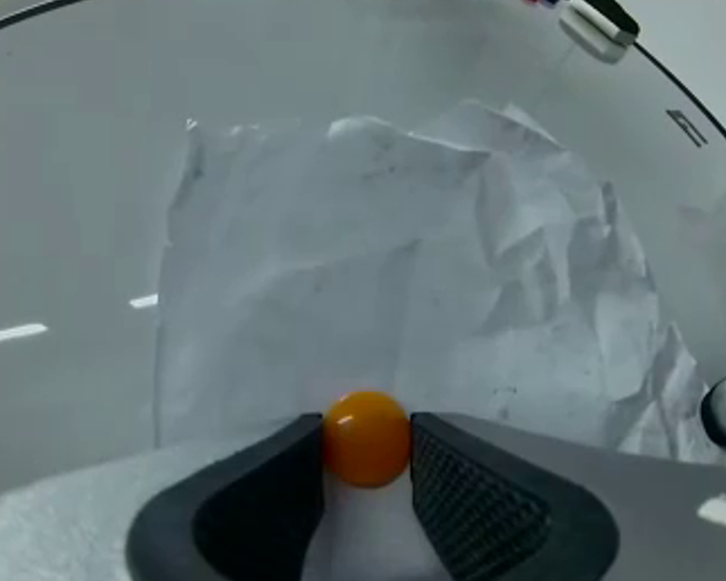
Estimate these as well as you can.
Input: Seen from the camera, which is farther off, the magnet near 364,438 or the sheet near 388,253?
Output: the sheet
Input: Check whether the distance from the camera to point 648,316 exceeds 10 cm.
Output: yes
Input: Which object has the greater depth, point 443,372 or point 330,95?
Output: point 330,95
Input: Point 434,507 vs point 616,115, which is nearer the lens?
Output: point 434,507
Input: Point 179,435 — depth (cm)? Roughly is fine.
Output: approx. 11 cm
